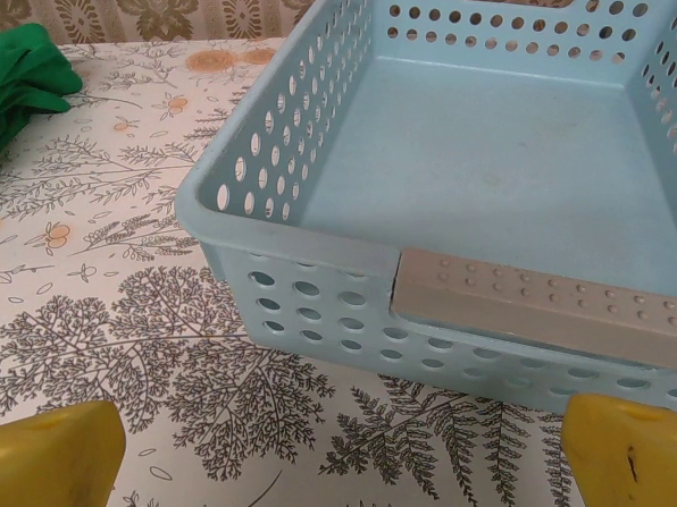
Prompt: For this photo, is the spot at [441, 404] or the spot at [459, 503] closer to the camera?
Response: spot at [459, 503]

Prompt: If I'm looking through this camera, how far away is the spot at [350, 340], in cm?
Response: 16.0

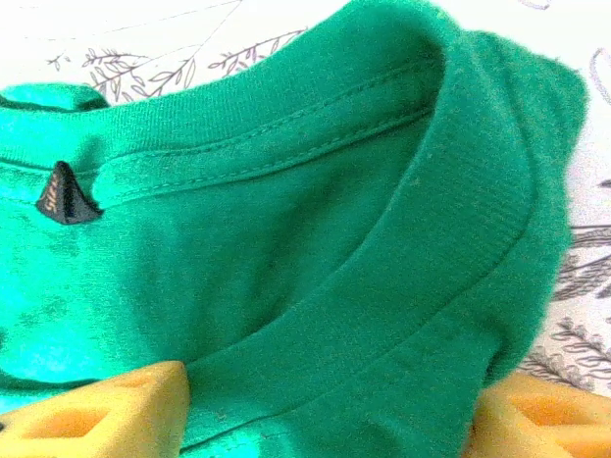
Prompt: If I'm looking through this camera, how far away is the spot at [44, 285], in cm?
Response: 11.1

